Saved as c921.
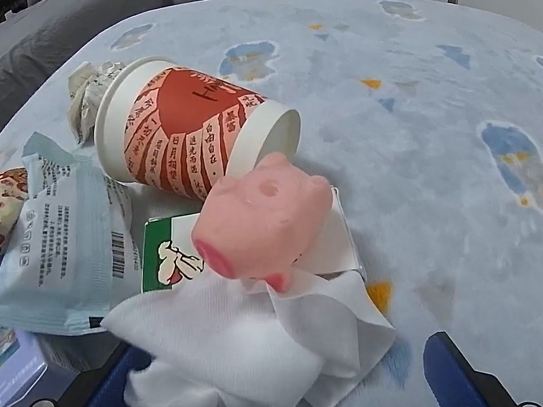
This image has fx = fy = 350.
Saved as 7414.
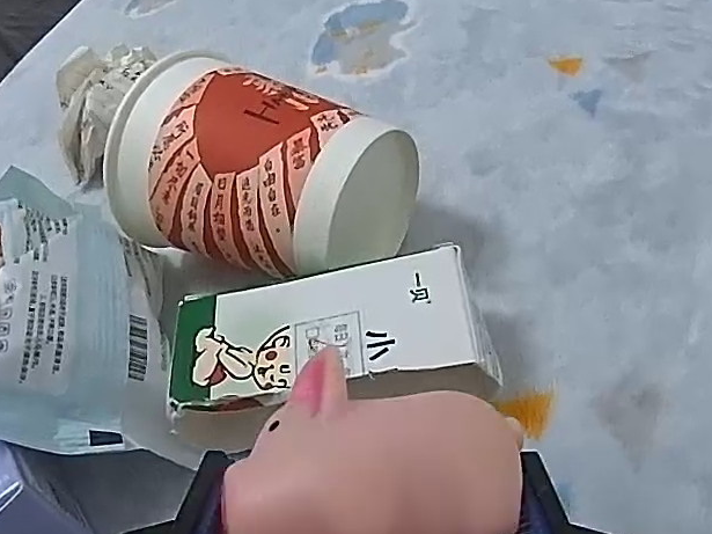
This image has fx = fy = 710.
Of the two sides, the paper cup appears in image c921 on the left.
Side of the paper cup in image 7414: left.
